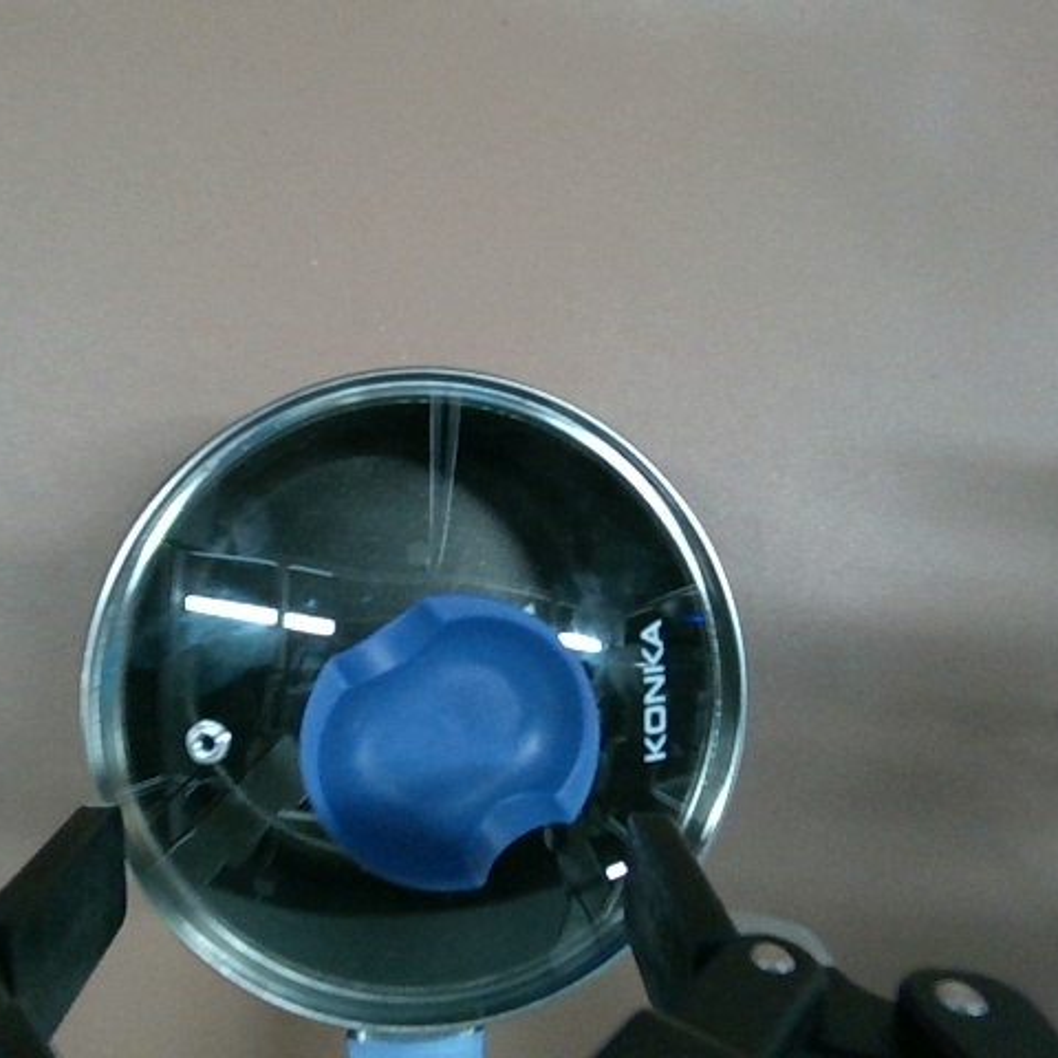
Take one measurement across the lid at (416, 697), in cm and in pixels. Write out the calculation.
True span: about 17.0 cm
Endpoints: (271, 406), (563, 989)
Span in the image = sqrt((563 - 271)^2 + (989 - 406)^2) = 652 px
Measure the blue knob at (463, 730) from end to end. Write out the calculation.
True span: about 5.9 cm
Endpoints: (326, 829), (570, 655)
Span in the image = sqrt((570 - 326)^2 + (829 - 655)^2) = 300 px
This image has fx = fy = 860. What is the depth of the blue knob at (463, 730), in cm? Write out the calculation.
Depth = focal length * true span / span in the image = 860 * 5.9 / 300 = 16.9 cm
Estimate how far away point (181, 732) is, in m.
0.217
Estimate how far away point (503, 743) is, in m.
0.176
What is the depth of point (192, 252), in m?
0.299
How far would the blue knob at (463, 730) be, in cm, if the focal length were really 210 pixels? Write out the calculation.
Depth = focal length * true span / span in the image = 210 * 5.9 / 300 = 4.1 cm
